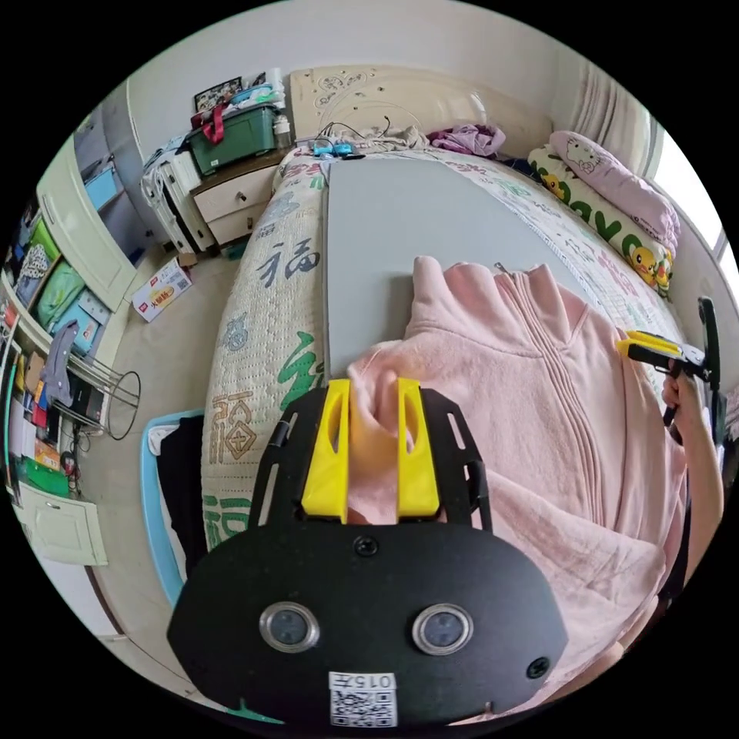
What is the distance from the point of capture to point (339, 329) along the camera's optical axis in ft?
0.749

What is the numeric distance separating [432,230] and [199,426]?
594 mm

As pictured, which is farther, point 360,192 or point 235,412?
point 360,192

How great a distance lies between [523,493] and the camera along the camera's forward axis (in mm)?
146

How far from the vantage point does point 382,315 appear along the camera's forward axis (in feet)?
0.774

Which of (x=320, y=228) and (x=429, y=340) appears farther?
(x=320, y=228)

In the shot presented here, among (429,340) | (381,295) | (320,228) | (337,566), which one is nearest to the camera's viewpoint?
(337,566)

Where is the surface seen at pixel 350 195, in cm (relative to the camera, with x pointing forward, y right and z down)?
(40.1, -5.3, -42.5)

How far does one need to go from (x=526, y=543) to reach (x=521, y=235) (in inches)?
21.63

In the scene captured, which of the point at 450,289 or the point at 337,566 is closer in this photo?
the point at 337,566

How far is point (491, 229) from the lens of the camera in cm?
34.4

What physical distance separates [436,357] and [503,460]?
0.112 metres

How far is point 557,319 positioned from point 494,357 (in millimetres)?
129

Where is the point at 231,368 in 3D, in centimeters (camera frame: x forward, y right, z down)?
(24.4, -18.3, -1.1)

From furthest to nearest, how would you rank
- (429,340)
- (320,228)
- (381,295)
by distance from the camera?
(320,228)
(381,295)
(429,340)

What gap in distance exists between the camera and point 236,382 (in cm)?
23.3

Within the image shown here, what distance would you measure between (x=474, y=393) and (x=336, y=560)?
0.183 meters

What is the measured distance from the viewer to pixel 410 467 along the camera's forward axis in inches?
2.86

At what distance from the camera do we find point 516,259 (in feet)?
0.985

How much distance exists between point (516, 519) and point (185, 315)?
60.20 inches

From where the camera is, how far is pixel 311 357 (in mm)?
235

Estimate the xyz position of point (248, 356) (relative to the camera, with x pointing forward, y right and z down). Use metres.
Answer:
(0.245, -0.158, -0.025)

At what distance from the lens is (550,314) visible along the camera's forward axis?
0.216m
